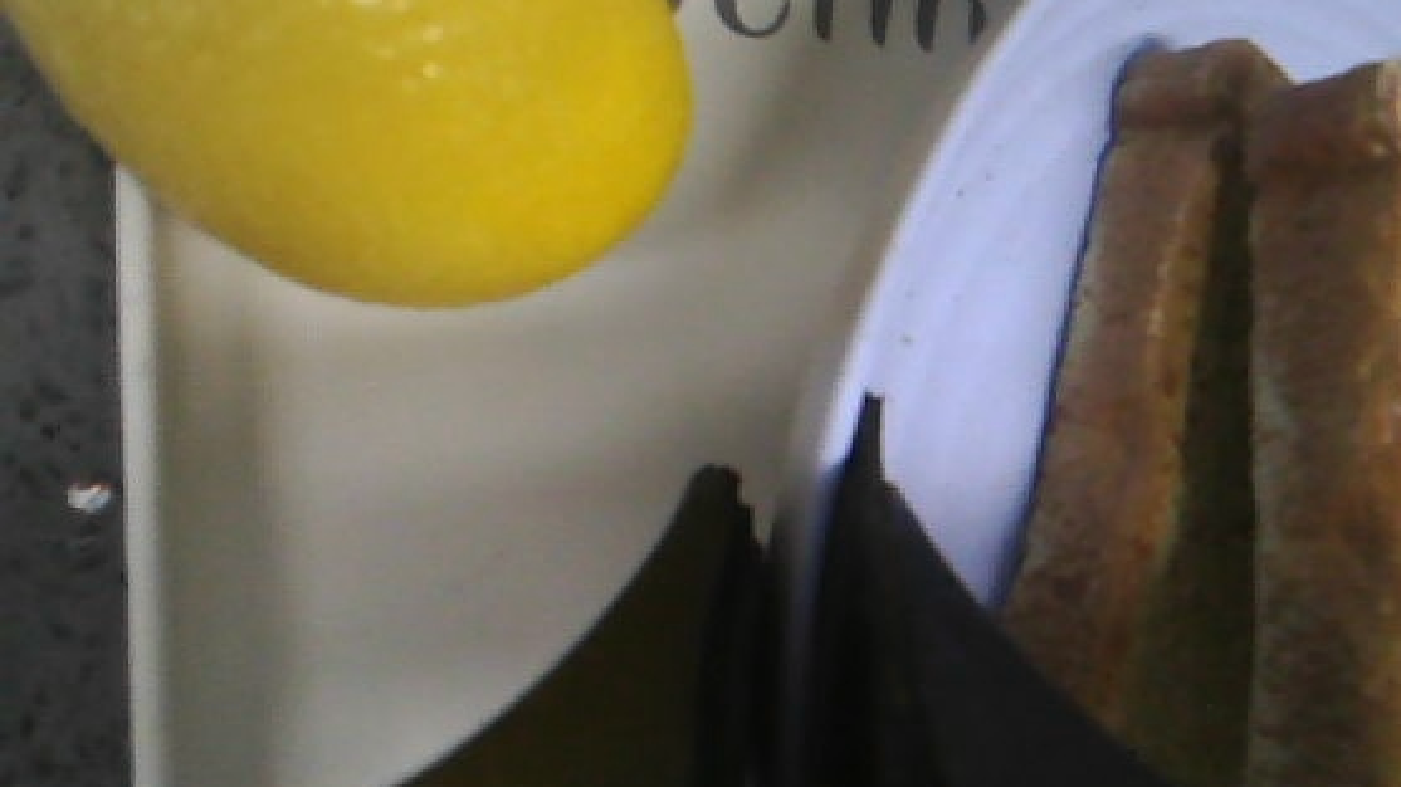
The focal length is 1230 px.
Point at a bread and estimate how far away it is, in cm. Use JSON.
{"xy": [1133, 592], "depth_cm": 15.3}
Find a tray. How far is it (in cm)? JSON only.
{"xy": [388, 506], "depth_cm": 16.1}
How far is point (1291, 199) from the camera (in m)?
0.162
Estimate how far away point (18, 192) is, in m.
0.146
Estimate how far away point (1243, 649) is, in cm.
16.0
